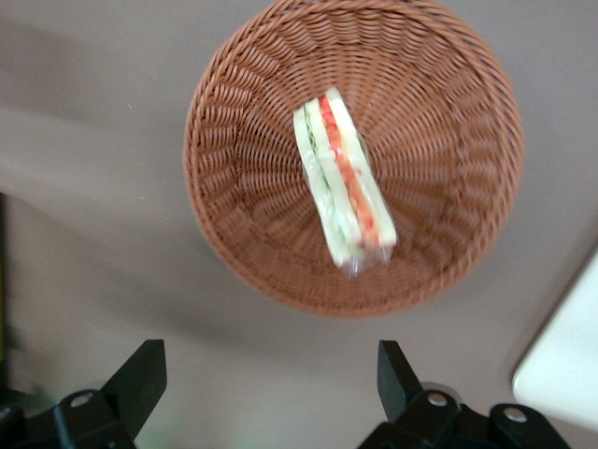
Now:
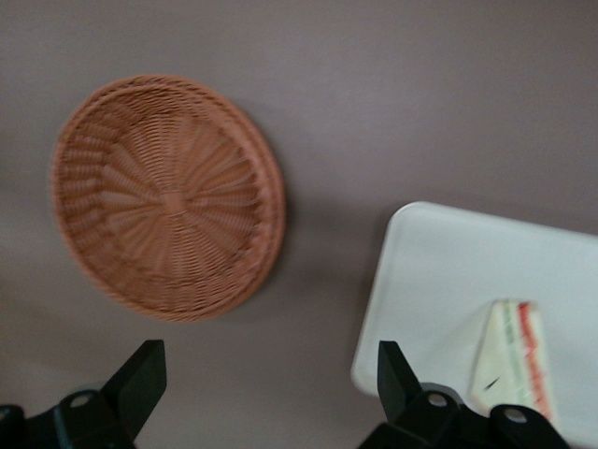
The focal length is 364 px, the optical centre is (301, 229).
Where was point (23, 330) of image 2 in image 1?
[111, 299]
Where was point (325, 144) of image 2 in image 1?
[565, 114]
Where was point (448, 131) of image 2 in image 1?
out of view
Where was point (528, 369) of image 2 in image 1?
out of view
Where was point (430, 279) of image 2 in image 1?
out of view
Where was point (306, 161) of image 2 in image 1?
[530, 134]
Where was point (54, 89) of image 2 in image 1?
out of view
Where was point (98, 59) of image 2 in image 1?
out of view
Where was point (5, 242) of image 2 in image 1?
[96, 194]
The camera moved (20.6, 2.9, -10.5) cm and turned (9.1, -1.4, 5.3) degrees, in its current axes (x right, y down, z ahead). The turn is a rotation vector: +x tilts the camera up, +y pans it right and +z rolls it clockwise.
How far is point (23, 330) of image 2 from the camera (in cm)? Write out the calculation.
Same point in image 1: (111, 299)
Lens distortion: small
Without the rotation = (111, 299) rotated by (-9.1, 1.4, -5.3) degrees = (124, 378)
Parallax in x = 124 - 23 = 101 px
Pixels from centre = 124 - 301 = -177 px
Depth = (focal length · move right - pixels from centre · move ahead) / parallax = (364 · 20.6 - (-177) · (-10.5)) / 101 = (7498.4 - 1858.5) / 101 = 5639.9 / 101 = 55.8 cm
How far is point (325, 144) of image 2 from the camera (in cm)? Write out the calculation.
Same point in image 1: (565, 114)
Lens distortion: small
Without the rotation = (565, 114) rotated by (-9.1, 1.4, -5.3) degrees = (558, 150)
Parallax in x = 558 - 325 = 233 px
Pixels from centre = 558 - 301 = 257 px
Depth = (focal length · move right - pixels from centre · move ahead) / parallax = (364 · 20.6 - 257 · (-10.5)) / 233 = (7498.4 - (-2698.5)) / 233 = 10196.9 / 233 = 43.8 cm
